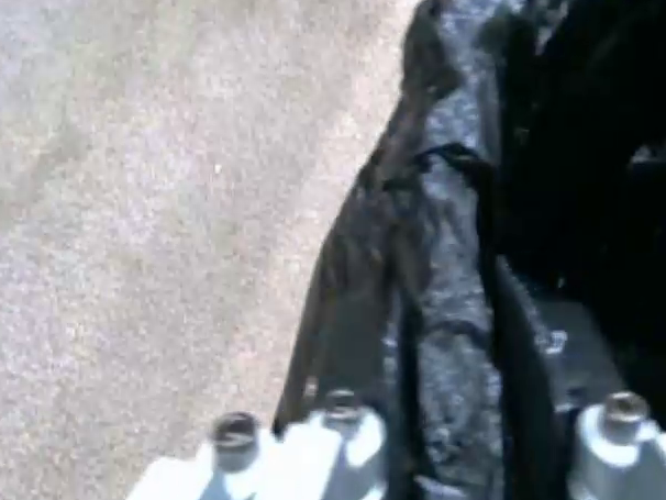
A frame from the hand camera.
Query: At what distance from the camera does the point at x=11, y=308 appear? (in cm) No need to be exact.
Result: 36 cm
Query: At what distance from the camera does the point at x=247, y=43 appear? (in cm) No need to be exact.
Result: 47 cm
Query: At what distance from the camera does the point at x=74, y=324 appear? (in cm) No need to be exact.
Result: 37 cm
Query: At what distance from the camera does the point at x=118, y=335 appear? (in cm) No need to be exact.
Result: 37 cm
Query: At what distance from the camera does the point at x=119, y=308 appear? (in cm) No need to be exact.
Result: 37 cm
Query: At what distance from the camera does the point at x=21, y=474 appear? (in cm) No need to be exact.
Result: 33 cm
